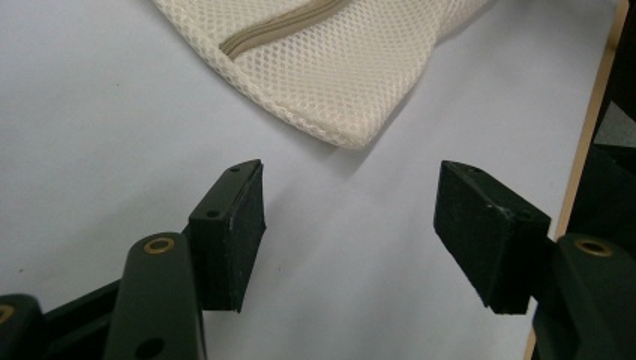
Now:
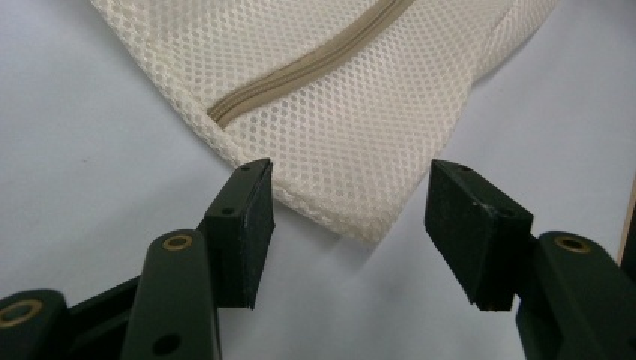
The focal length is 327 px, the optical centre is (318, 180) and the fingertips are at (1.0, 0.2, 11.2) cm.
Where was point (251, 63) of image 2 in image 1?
[253, 10]
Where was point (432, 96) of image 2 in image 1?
[407, 41]
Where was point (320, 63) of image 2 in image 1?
[311, 13]
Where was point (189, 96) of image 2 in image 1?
[203, 34]
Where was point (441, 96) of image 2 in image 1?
[415, 41]
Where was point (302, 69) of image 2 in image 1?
[296, 17]
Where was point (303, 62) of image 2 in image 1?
[297, 12]
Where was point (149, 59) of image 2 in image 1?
[169, 3]
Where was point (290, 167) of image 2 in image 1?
[289, 91]
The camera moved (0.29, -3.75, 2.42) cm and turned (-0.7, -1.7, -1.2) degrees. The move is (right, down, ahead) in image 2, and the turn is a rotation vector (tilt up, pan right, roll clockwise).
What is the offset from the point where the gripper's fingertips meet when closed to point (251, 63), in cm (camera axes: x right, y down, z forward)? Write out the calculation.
Same point in image 1: (253, 10)
Lens distortion: small
Without the rotation = (253, 10) rotated by (0.7, 1.7, 1.2) degrees = (266, 5)
Parallax in y = 5 - 63 = -58 px
Pixels from centre = 5 - 180 = -175 px
Depth = (focal length · move down - pixels from centre · move ahead) / parallax = (327 · (-3.75) - (-175) · 2.42) / (-58) = (-1226.25 - (-423.5)) / (-58) = -802.75 / (-58) = 13.8 cm
Right of the camera = (x - centre x) · depth / focal length = (251 - 318) · 13.8 / 327 = -2.8 cm
Down from the camera = (y - centre y) · depth / focal length = (63 - 180) · 13.8 / 327 = -4.9 cm
From the fingertips = (right, down, depth) - fingertips = (-2.8, -4.9, 13.8) - (1.0, 0.2, 11.2) = (-3.8, -5.1, 2.6) cm
Between the fingers? no
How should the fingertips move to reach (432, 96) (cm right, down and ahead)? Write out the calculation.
Same point in image 1: (407, 41)
Lens distortion: small
Without the rotation = (407, 41) rotated by (0.7, 1.7, 1.2) degrees = (421, 37)
Parallax in y = 37 - 96 = -59 px
Pixels from centre = 37 - 180 = -143 px
Depth = (focal length · move down - pixels from centre · move ahead) / parallax = (327 · (-3.75) - (-143) · 2.42) / (-59) = (-1226.25 - (-346.06)) / (-59) = -880.19 / (-59) = 14.9 cm
Right of the camera = (x - centre x) · depth / focal length = (432 - 318) · 14.9 / 327 = 5.2 cm
Down from the camera = (y - centre y) · depth / focal length = (96 - 180) · 14.9 / 327 = -3.8 cm
From the fingertips = (right, down, depth) - fingertips = (5.2, -3.8, 14.9) - (1.0, 0.2, 11.2) = (4.2, -4.0, 3.7) cm
Between the fingers? no
